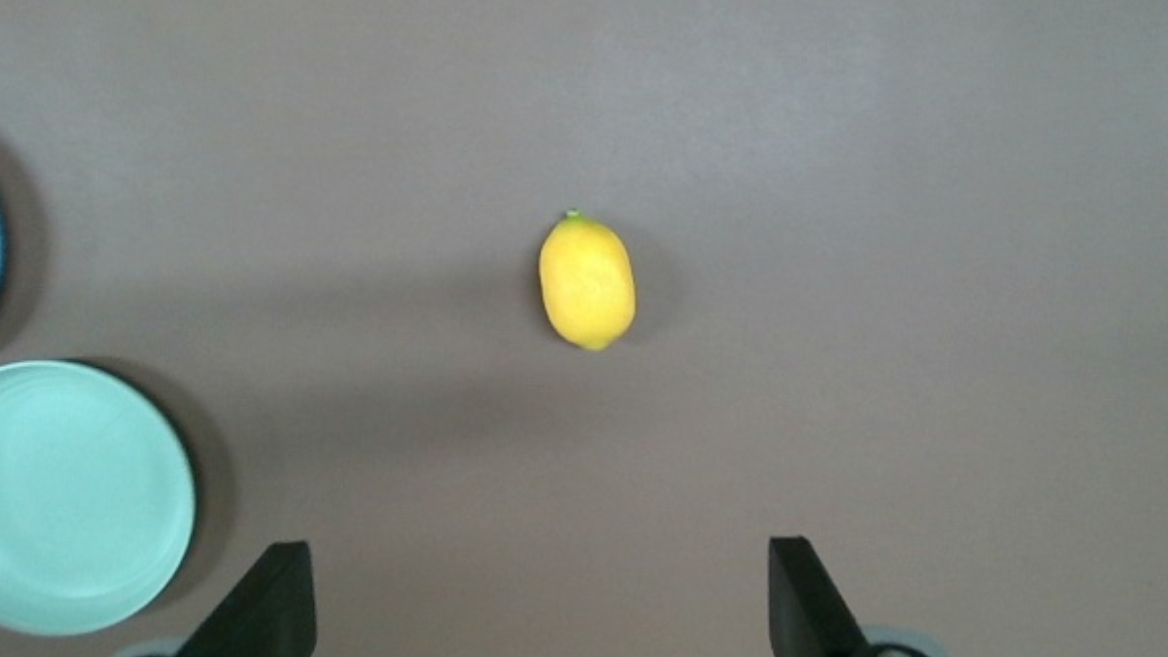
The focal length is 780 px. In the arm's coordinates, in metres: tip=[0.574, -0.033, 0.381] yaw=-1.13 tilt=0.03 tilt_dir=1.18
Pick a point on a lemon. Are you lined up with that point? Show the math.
Lemon: pixel (586, 275)
Where the gripper would land: (582, 313)
Gap right in the picture ≈ 0.001 m
Gap up in the picture ≈ 0.024 m
Picture right, in the arm's axes = (cos(yaw), sin(yaw)) = (cos(-1.13), sin(-1.13)) = (0.427, -0.904)
Picture up, in the arm's axes = (-sin(yaw), cos(yaw)) = (0.904, 0.427)
Move = gap right × picture right + gap up × picture up = 0.001 × (0.427, -0.904) + 0.024 × (0.904, 0.427) = (0.022, 0.009) m
Target = tip + move = (0.574, -0.033) + (0.022, 0.009) = (0.596, -0.024) m
Distance to move = √(0.022² + 0.009²) = 0.024 m
Lined up (within 0.02 m)? 0.024 ≥ 0.02, so no
